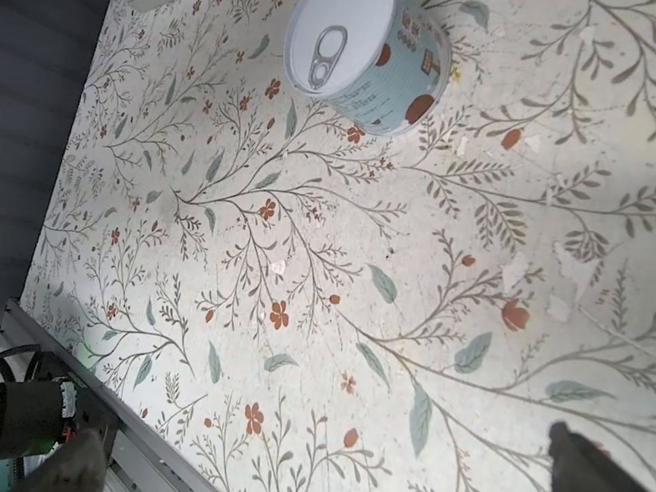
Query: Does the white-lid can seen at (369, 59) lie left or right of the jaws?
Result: right
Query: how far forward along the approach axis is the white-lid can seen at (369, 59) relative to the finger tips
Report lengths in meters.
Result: 0.163
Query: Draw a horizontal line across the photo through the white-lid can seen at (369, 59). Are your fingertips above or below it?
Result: below
